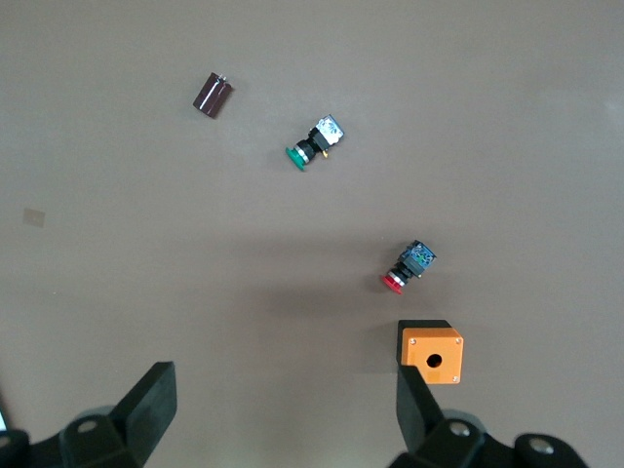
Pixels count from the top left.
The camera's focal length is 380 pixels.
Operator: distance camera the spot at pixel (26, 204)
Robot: Maybe 543 mm.
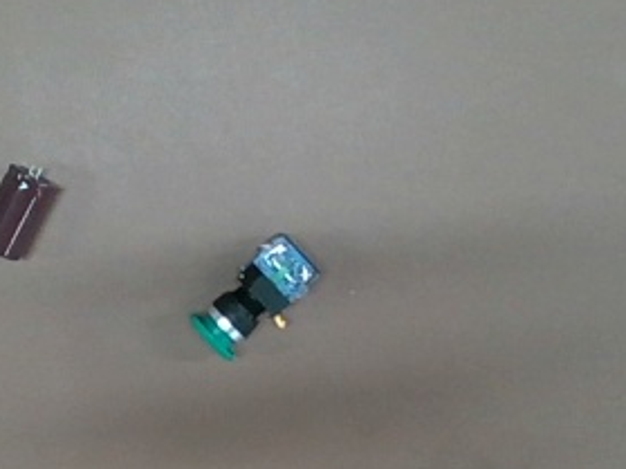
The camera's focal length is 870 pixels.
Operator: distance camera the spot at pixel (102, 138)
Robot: Maybe 524 mm.
